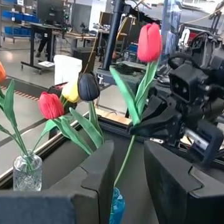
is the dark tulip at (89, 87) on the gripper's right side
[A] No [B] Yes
[A] No
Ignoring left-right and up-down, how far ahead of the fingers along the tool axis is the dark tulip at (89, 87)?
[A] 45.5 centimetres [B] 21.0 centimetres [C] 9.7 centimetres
[B] 21.0 centimetres
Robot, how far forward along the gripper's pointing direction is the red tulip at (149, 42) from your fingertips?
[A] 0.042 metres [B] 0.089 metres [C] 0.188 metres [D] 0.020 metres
[C] 0.188 metres
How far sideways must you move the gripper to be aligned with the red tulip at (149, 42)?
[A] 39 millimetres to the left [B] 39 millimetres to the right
[B] 39 millimetres to the right
